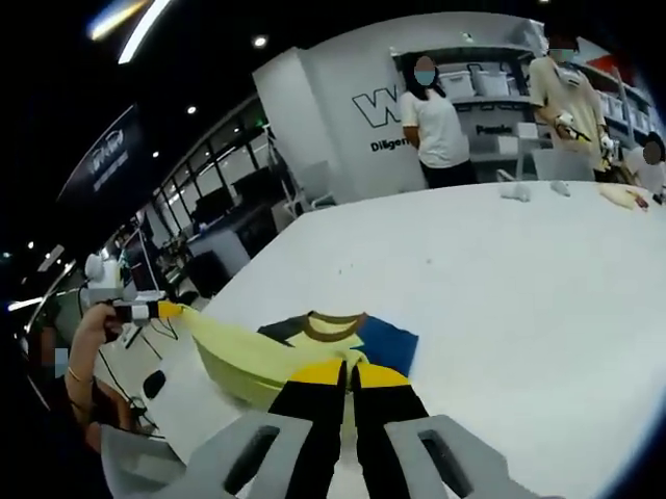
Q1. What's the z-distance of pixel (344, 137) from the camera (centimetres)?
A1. About 237.6 centimetres.

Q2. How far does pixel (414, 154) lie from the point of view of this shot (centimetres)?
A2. About 226.6 centimetres.

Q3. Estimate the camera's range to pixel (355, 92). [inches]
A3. About 79.4 inches.

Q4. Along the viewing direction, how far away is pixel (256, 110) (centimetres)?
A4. About 283.0 centimetres.

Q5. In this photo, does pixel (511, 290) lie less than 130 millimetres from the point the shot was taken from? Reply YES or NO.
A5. NO.

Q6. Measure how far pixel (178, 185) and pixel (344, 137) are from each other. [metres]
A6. About 4.501 metres.

